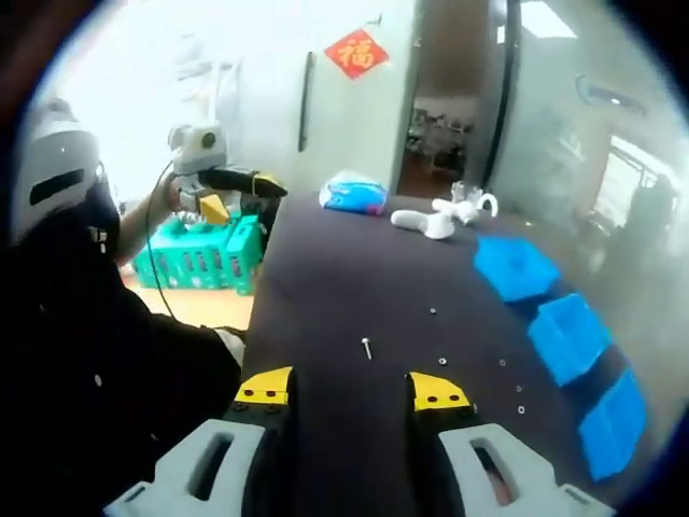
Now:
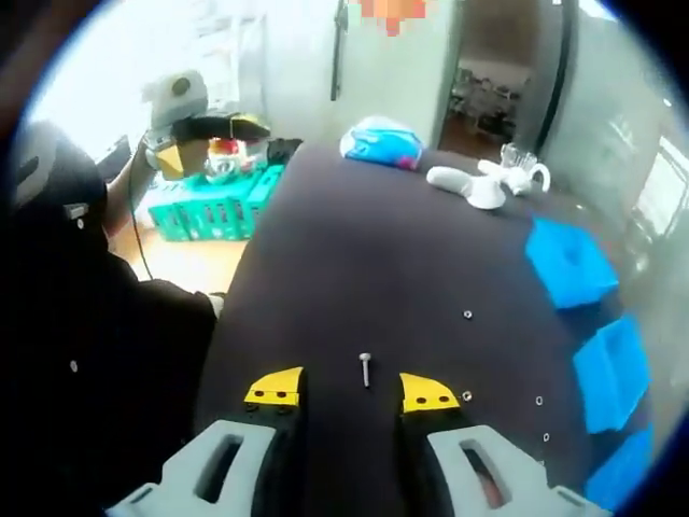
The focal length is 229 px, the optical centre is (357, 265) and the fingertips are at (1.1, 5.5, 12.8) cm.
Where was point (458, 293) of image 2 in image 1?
[423, 299]
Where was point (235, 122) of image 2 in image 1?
[257, 180]
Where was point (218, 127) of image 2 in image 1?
[241, 182]
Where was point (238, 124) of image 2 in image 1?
[259, 182]
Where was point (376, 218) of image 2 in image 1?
[356, 253]
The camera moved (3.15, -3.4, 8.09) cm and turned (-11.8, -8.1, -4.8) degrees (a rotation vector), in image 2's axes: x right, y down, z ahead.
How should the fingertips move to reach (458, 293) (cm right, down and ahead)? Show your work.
In image 1: (423, 299)
Lens distortion: small
With the camera's turn undone = (423, 299) rotated by (11.8, 8.1, 4.8) degrees = (458, 259)
Shift in y = 259 − 293 = -34 px
Pixels from centre = 259 − 265 = -6 px
Depth = (focal length × move down − pixels from centre × move ahead) / shift = (229 × (-3.4) − (-6) × 8.09) / (-34) = (-778.6 − (-48.54)) / (-34) = -730.06 / (-34) = 21.5 cm
Right of the camera ≈ 10.2 cm
Down from the camera ≈ 2.8 cm
From the fingertips = (right, down, depth) − fingertips = (10.2, 2.8, 21.5) − (1.1, 5.5, 12.8) = (9.1, -2.7, 8.7) cm
If I closed now, would that point be between the fingertips? no
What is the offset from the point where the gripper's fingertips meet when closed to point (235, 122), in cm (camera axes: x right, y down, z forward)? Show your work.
In image 1: (257, 180)
Lens distortion: too large to triangulate
Depth by eye ≈ 16.8 cm
Right of the camera ≈ -12.0 cm
Down from the camera ≈ -14.1 cm
From the fingertips = (right, down, depth) − fingertips = (-12.0, -14.1, 16.8) − (1.1, 5.5, 12.8) = (-13.1, -19.6, 4.0) cm
If I closed now, would that point be between the fingertips? no
